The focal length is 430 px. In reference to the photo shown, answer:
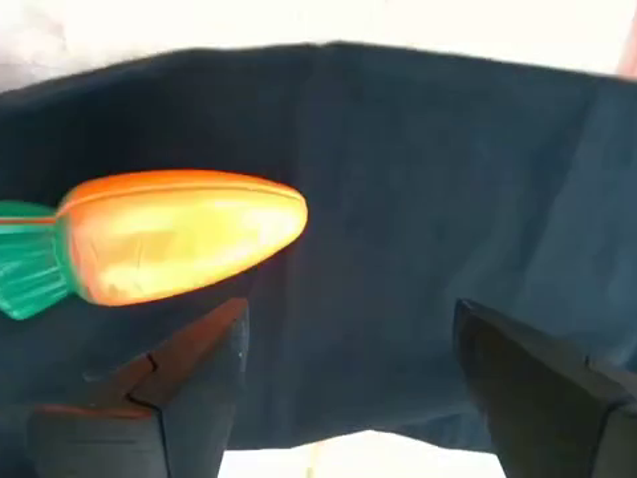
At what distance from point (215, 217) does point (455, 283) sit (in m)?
0.113

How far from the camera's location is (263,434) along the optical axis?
17.2 centimetres

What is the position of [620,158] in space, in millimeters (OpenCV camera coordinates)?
(134, -36, 190)

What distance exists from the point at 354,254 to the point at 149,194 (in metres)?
0.079

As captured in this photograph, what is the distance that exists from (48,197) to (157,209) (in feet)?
0.114

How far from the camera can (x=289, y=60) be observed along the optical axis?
0.448 ft

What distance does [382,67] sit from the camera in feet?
0.474

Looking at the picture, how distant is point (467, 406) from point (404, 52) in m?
0.160

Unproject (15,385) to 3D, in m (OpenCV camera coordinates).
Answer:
(-0.098, 0.048, 0.138)

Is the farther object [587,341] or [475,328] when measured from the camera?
[587,341]

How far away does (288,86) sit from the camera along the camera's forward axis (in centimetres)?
13.8

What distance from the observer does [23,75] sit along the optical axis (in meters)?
0.122

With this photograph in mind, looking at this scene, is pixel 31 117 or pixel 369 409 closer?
pixel 31 117

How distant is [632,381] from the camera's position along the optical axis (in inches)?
2.56

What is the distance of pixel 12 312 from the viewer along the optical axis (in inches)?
4.56

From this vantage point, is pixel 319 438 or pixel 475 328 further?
pixel 319 438

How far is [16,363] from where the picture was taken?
137mm

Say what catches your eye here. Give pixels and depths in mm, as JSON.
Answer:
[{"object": "orange carrot", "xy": [149, 239], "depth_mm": 117}]
